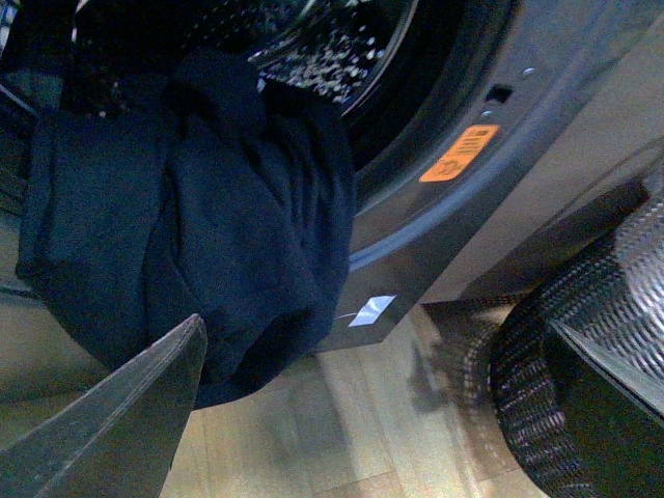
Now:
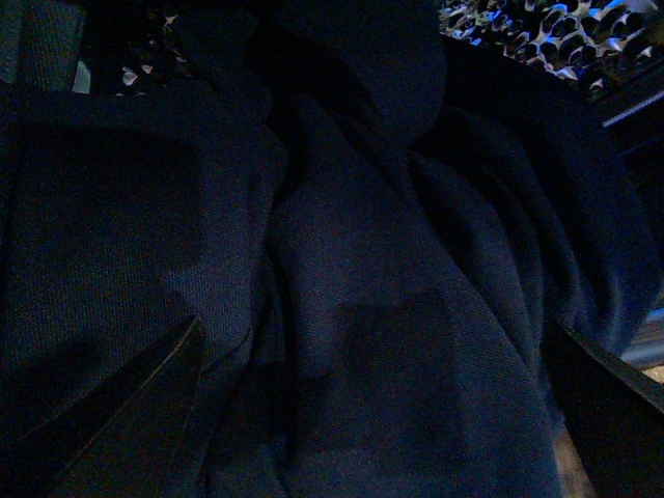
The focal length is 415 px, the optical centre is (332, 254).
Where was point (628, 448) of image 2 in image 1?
on the gripper
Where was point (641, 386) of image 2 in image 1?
on the gripper
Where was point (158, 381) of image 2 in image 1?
on the gripper
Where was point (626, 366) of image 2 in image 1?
on the gripper
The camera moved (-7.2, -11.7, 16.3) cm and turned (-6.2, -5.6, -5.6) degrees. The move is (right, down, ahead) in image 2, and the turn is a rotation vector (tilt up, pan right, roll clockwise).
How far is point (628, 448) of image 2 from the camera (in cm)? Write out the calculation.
Match in image 1: it moves with the camera, so can't triangulate
Depth: about 7.5 cm
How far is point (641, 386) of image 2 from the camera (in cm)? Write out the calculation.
Match in image 1: it moves with the camera, so can't triangulate
Depth: about 7.5 cm
